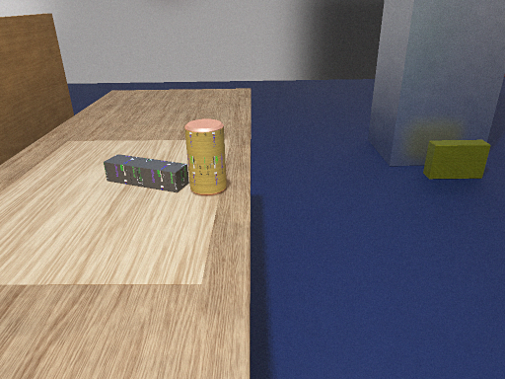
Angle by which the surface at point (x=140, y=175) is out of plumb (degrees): 0
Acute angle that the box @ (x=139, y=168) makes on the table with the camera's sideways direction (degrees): 21
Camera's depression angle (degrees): 26
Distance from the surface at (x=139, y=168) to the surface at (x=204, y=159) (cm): 13.6
